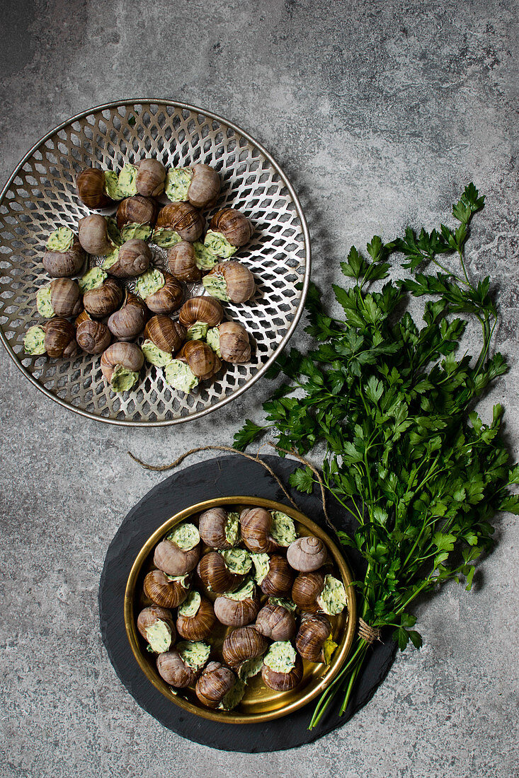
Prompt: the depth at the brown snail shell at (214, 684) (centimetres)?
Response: 54.7 centimetres, roughly.

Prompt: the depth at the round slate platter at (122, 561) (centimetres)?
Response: 60.3 centimetres, roughly.

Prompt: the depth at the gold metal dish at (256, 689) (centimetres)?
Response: 57.8 centimetres, roughly.

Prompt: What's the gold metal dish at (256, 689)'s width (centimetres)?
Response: 19.2 centimetres, roughly.

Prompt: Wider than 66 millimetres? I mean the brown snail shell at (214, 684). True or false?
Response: false

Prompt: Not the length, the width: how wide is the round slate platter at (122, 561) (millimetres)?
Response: Looks like 262 millimetres.

